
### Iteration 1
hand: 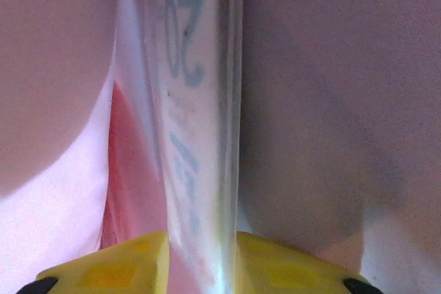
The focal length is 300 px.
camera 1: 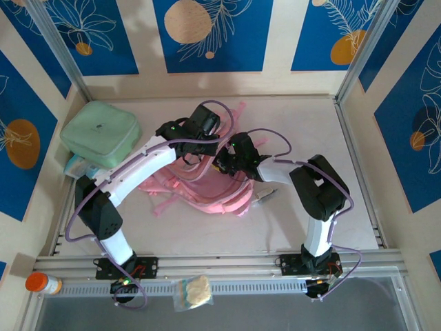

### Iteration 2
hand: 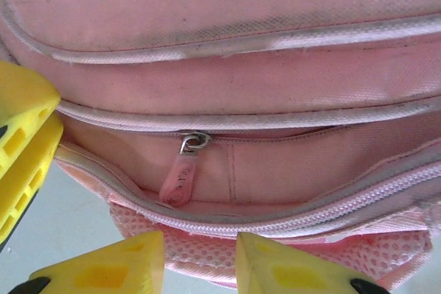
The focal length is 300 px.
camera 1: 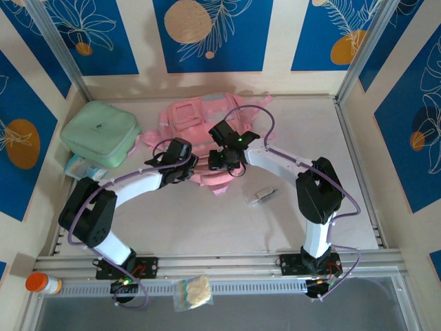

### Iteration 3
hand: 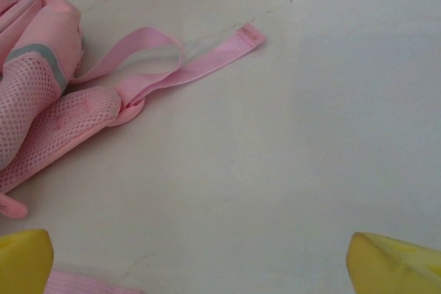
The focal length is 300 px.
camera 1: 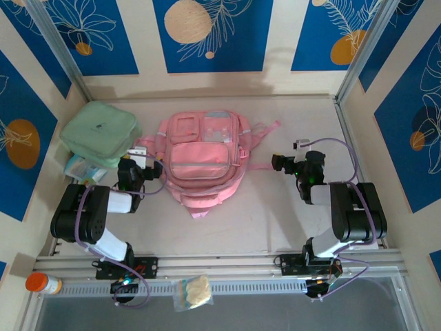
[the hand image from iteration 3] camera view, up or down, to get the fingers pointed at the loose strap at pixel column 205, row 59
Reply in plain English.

Up, in its own frame.

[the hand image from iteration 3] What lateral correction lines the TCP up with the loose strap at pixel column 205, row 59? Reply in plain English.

Best guess: 0.006 m right.

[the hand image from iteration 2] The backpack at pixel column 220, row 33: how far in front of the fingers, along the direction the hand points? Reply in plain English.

Looks like 0.038 m.

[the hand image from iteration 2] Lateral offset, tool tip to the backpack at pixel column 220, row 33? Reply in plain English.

My estimate is 0.007 m right.

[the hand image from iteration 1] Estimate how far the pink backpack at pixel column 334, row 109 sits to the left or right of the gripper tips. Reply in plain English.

Something like 0.026 m right.

